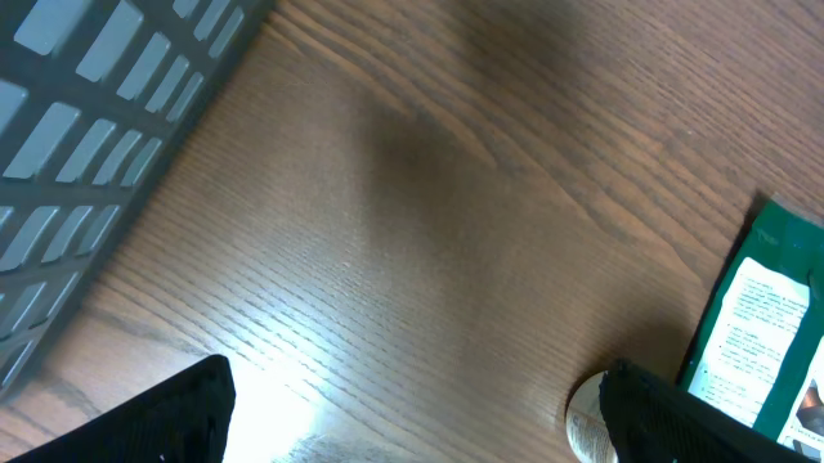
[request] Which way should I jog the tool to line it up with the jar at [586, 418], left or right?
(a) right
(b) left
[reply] (a) right
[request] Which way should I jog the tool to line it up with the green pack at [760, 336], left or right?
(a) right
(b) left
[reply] (a) right
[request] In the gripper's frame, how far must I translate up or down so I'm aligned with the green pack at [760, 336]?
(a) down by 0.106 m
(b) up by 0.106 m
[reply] (a) down by 0.106 m
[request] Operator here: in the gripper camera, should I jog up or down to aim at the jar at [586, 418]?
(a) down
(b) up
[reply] (a) down
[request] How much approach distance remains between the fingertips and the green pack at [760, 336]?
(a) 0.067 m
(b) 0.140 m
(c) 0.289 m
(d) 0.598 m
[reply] (b) 0.140 m
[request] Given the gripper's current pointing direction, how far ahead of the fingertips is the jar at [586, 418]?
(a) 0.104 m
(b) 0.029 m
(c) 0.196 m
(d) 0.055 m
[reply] (a) 0.104 m
